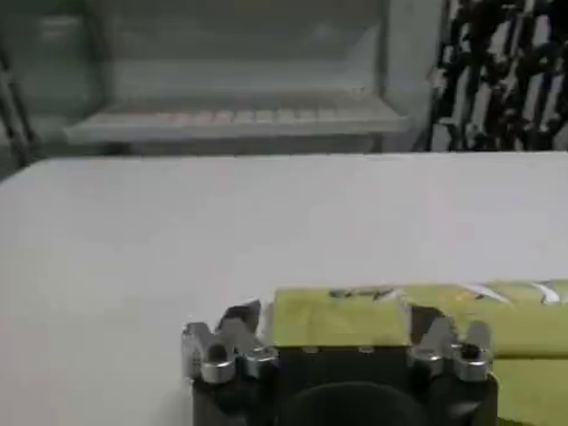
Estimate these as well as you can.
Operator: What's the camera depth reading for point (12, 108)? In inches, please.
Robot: 34.5 in
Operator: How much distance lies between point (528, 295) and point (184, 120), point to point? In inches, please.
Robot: 36.9 in
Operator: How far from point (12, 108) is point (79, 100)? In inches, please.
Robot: 10.7 in
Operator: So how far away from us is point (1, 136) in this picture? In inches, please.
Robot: 38.0 in
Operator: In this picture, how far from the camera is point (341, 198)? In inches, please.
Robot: 17.6 in
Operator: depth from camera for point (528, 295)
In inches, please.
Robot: 11.0 in
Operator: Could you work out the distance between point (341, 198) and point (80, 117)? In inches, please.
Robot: 37.8 in
